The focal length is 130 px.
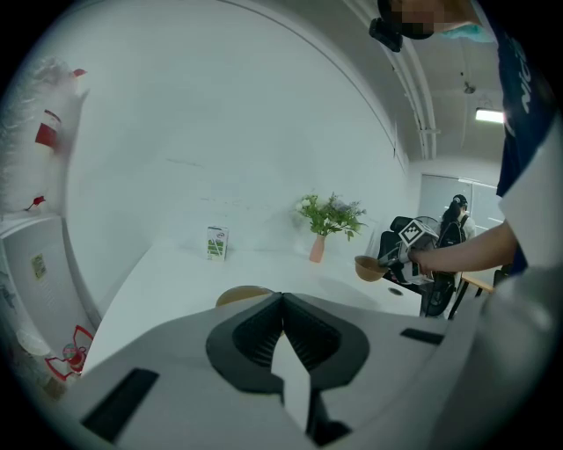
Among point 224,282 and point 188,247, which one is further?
point 188,247

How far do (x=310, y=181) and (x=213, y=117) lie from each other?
0.522m

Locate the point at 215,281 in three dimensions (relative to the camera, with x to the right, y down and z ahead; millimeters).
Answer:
(-166, 139, 300)

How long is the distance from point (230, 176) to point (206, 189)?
0.103 meters

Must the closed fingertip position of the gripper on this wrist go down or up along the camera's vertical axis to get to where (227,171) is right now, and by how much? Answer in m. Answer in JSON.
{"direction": "up", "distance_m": 0.258}

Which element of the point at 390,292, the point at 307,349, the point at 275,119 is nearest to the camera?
the point at 307,349

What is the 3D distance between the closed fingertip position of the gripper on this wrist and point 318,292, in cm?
29.8

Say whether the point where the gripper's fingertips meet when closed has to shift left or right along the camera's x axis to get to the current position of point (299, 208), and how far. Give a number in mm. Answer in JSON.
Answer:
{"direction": "right", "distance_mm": 73}

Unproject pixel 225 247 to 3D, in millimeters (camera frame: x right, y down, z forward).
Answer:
(-177, 66, 402)

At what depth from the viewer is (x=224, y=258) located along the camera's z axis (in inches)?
16.13

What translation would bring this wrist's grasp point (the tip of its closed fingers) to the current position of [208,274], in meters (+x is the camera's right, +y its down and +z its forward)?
(-0.203, 0.076, 0.212)

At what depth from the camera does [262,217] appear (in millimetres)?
574

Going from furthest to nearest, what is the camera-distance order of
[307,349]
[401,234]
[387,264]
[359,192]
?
[359,192] → [387,264] → [401,234] → [307,349]

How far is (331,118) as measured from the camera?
653 millimetres

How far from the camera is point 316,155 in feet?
2.133

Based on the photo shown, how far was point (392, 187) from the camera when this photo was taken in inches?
57.86

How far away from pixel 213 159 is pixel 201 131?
0.113 m

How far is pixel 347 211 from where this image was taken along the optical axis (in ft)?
1.683

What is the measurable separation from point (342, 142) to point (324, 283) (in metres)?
0.858

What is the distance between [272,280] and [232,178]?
0.388 m

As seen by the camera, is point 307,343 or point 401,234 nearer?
point 307,343

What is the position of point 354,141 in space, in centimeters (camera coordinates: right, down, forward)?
(54.0, -63.8, 81.2)

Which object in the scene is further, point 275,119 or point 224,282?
point 275,119

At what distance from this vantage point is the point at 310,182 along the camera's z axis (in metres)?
0.671

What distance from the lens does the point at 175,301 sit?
0.197m

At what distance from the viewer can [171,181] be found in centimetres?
36.1

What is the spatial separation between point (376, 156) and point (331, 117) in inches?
30.00
